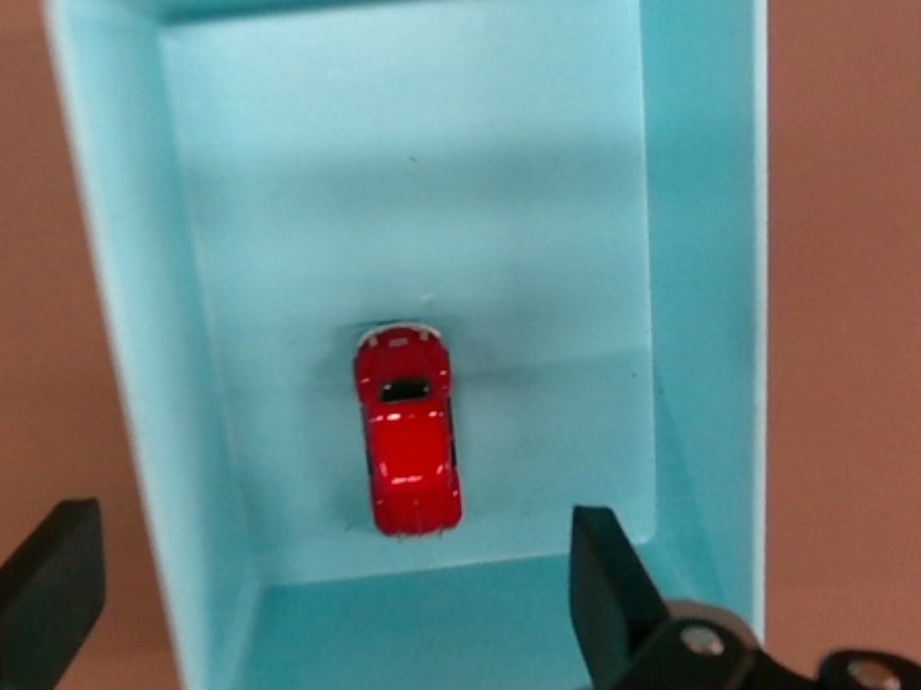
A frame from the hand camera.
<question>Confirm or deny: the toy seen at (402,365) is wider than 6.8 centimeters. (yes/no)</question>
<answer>No</answer>
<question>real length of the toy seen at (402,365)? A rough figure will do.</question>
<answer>10 centimeters</answer>
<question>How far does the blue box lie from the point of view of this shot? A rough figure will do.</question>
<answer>37 centimeters</answer>
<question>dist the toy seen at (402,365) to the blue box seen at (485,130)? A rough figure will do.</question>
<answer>12 centimeters</answer>
